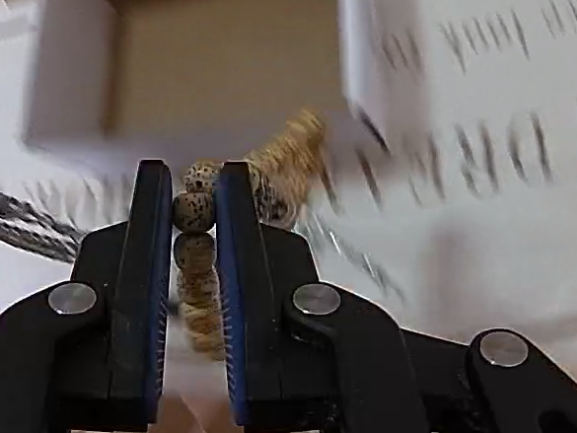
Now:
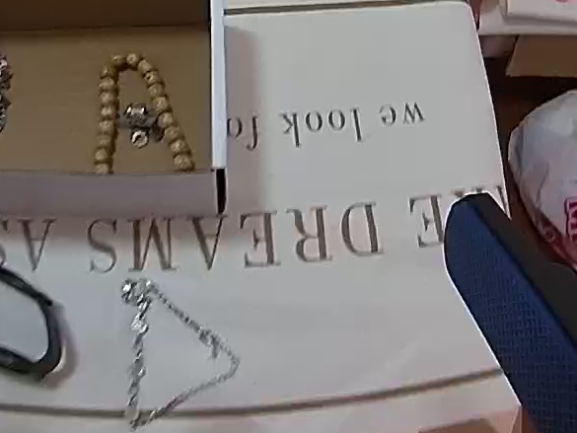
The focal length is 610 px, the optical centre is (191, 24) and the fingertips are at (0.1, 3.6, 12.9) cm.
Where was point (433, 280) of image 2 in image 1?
out of view
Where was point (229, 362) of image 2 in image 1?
[398, 299]
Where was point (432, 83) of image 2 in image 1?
out of view
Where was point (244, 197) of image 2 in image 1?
[402, 125]
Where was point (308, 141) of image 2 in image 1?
[471, 57]
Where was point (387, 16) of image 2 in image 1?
out of view
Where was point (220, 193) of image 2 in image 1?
[369, 127]
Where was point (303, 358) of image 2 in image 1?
[471, 289]
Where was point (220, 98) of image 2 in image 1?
[356, 32]
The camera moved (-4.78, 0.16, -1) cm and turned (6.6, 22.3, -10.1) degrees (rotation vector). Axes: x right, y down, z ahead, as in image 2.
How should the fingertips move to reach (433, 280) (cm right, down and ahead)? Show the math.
Match in image 1: out of view, so can't triangulate
Estimated depth ≈ 27.4 cm
Right of the camera ≈ 12.3 cm
Down from the camera ≈ 13.1 cm
From the fingertips = (right, down, depth) - fingertips = (12.3, 13.1, 27.4) - (0.1, 3.6, 12.9) = (12.2, 9.5, 14.5) cm
Would the fingertips close on that exact spot? no
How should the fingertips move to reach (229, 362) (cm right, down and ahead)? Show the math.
Match in image 1: (398, 299)
Lens distortion: too large to triangulate
Estimated depth ≈ 26.0 cm
Right of the camera ≈ 1.8 cm
Down from the camera ≈ 16.3 cm
From the fingertips = (right, down, depth) - fingertips = (1.8, 16.3, 26.0) - (0.1, 3.6, 12.9) = (1.7, 12.7, 13.1) cm
Would the fingertips close on that exact spot? no
